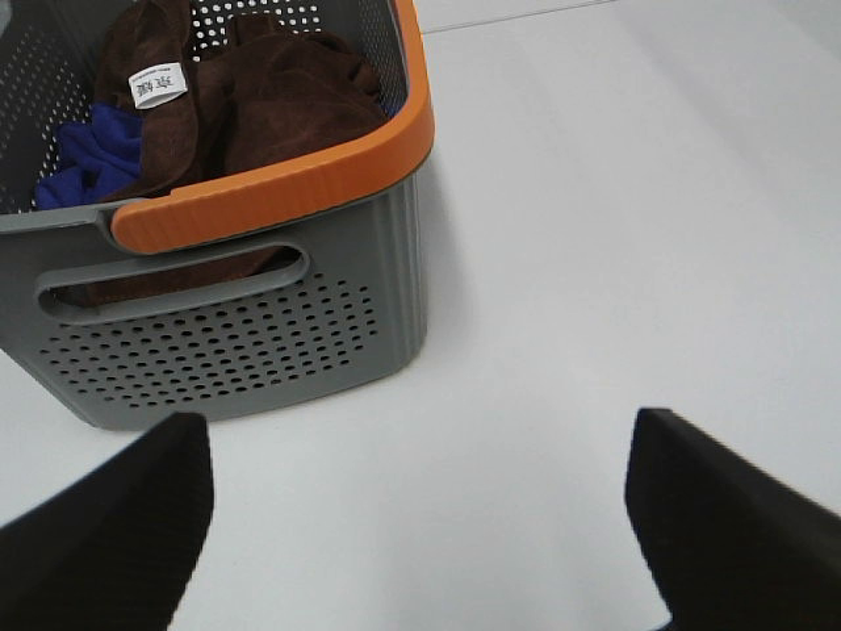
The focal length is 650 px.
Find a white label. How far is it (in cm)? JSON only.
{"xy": [155, 86], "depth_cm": 41.3}
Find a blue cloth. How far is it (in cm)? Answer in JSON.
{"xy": [86, 158], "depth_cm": 45.6}
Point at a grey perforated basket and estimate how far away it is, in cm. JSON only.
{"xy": [238, 347], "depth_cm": 34.7}
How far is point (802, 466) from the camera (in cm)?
36.9
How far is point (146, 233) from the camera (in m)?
0.262
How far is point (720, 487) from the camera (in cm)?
9.0
